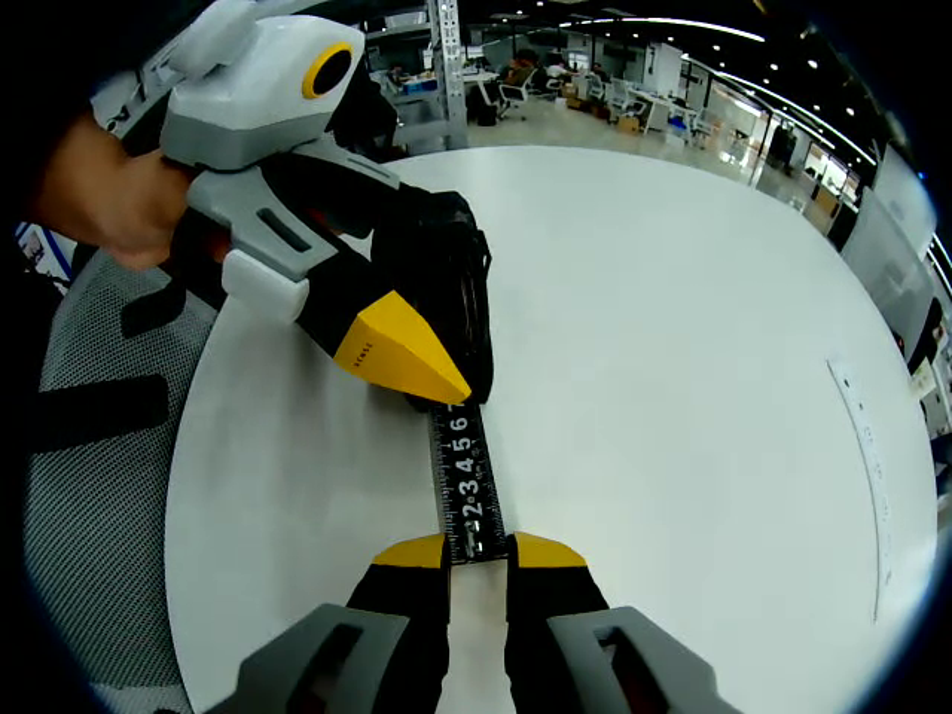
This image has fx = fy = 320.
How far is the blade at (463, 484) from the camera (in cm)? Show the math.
True span ≈ 2.1 cm
Edge pixels: (440, 488), (493, 480)
Span in the image = √((493 - 440)² + (488 - 480)²) = 54 px
Depth = focal length · true span / span in the image = 320 · 2.1 / 54 = 12.4 cm
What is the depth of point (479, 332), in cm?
12.7
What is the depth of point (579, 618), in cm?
5.2
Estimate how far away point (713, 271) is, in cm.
20.8
